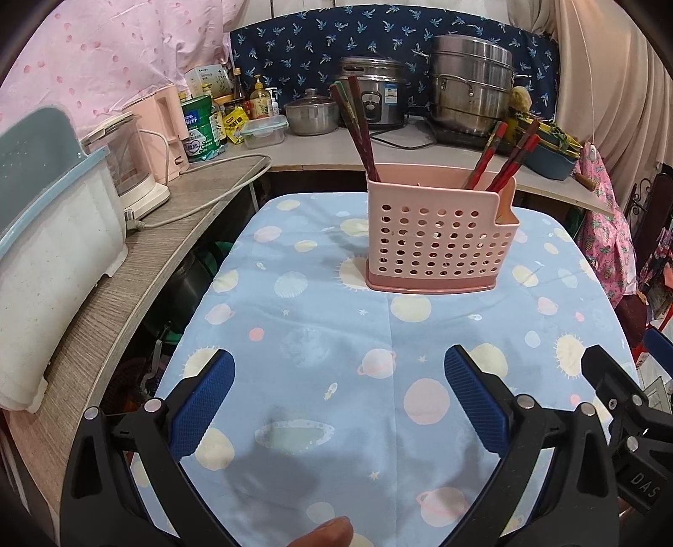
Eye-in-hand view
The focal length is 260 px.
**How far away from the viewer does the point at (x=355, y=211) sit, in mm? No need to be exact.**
about 467 mm

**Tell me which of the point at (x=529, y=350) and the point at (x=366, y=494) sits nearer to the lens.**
the point at (x=366, y=494)

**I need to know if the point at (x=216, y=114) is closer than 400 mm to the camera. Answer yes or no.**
no

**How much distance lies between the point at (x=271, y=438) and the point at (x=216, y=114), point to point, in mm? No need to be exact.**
about 936 mm

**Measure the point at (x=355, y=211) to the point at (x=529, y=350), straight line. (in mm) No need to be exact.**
about 367 mm

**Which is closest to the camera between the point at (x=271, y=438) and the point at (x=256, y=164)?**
the point at (x=271, y=438)

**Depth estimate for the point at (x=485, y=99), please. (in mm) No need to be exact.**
about 526 mm

